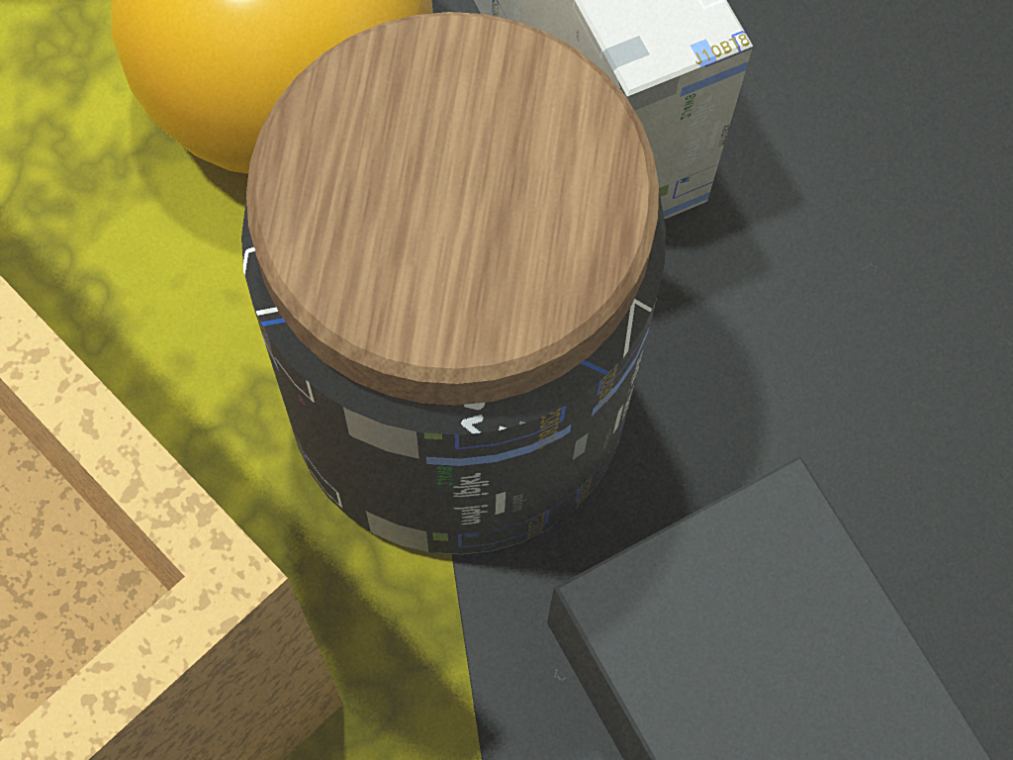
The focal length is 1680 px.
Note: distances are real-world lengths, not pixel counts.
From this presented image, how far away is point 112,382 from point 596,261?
0.157 m

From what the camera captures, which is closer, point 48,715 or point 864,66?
point 48,715

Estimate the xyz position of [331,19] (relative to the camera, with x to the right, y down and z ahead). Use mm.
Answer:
(-38, -78, 365)

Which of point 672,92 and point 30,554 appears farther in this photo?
point 30,554

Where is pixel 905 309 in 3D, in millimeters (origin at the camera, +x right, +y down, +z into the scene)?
(98, -17, 413)

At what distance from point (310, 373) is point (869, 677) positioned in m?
0.132

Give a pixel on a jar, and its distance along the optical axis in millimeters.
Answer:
(454,274), 290 millimeters

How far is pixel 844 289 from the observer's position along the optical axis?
415 mm

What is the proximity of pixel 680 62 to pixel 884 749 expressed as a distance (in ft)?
0.480

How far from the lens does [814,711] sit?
0.342 meters

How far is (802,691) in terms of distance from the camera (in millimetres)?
343

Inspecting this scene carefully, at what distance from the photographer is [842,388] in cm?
40.6

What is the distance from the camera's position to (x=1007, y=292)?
1.362 ft

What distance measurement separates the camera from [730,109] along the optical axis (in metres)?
0.377

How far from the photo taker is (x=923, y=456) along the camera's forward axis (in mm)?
400

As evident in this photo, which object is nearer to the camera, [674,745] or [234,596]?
[234,596]

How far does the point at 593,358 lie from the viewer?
0.996 ft

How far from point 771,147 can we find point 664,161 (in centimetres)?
5.2
